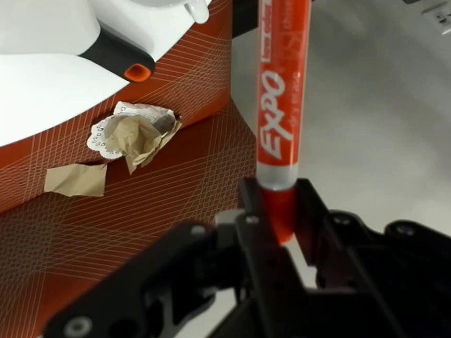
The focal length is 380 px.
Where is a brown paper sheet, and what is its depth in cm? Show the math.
Location: (75, 179)
Edges: (45, 179), (105, 180)
Size in pixels = sqrt((105 - 45)**2 + (180 - 179)**2) = 60 px
Real size ~ 16.5 cm
Distance = focal length * real size / size in pixels = 380 * 16.5 / 60 = 104.5 cm
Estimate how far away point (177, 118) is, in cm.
109.3
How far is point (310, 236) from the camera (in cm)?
13.9
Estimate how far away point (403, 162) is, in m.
1.254
